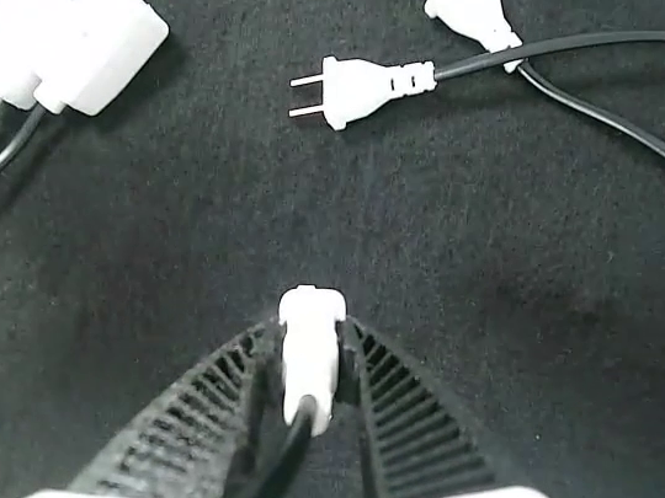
Prompt: Can you tell how far point column 439, row 177 is from the camera (inches)? A rough figure will do.
Response: 8 inches

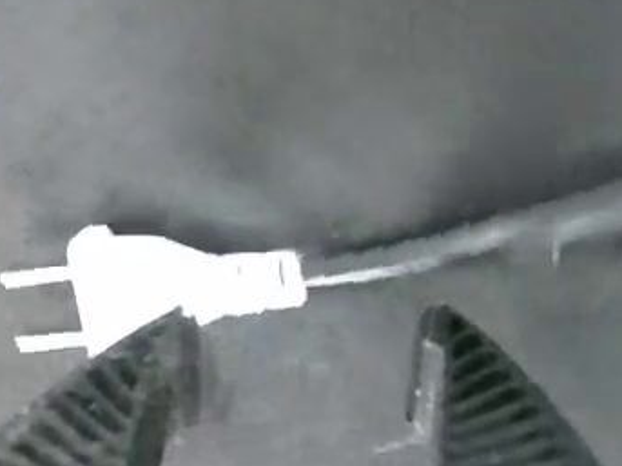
Prompt: Can you tell how far point column 29, row 283 is from the camera (inches)? A rough figure will do.
Response: 6 inches

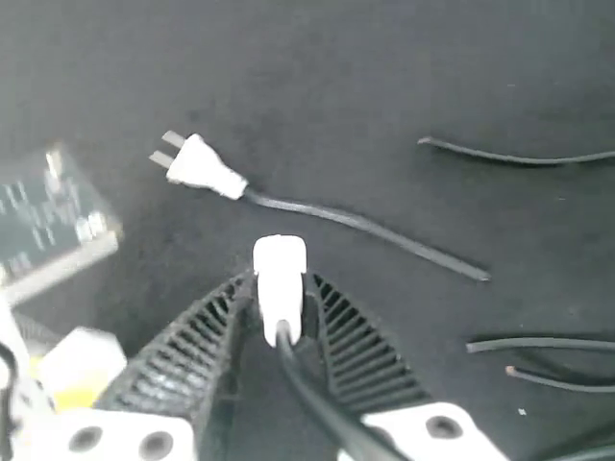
Prompt: Can you tell how far point column 202, row 81 is from the camera (inches)? A rough figure will do.
Response: 10 inches

